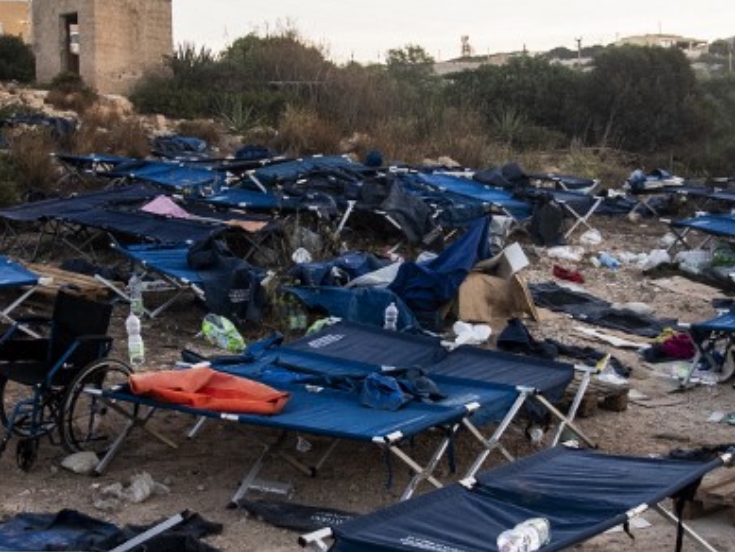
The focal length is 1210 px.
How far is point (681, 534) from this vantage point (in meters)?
4.97

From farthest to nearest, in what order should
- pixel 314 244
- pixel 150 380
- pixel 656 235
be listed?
pixel 656 235 > pixel 314 244 > pixel 150 380

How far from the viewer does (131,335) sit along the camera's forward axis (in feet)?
27.9

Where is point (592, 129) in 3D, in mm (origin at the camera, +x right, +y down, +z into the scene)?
(4634, -3029, 25067)

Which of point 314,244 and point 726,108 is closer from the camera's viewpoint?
point 314,244

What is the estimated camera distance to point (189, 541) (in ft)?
16.3

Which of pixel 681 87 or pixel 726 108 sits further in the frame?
pixel 726 108

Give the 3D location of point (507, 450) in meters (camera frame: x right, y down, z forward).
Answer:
(0.79, 0.98, 6.91)

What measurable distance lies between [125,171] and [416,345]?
734 cm

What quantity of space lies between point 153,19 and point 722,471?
64.7ft

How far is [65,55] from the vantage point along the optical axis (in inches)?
937

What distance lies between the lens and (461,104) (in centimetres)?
2343

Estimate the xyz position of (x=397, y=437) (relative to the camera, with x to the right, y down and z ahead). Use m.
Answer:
(0.15, 0.78, 5.95)

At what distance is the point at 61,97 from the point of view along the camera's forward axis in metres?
20.6

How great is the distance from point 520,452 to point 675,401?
1.68 m

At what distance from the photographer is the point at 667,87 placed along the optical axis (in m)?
25.4

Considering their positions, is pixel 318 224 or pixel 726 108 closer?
pixel 318 224

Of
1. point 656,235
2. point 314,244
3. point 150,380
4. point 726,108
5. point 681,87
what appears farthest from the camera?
point 726,108

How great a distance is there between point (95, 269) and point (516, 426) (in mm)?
4862

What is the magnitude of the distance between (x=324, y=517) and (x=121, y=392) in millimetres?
1469

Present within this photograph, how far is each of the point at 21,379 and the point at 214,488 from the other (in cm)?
127

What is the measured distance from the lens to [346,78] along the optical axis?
22.5 m

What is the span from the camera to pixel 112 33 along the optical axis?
909 inches
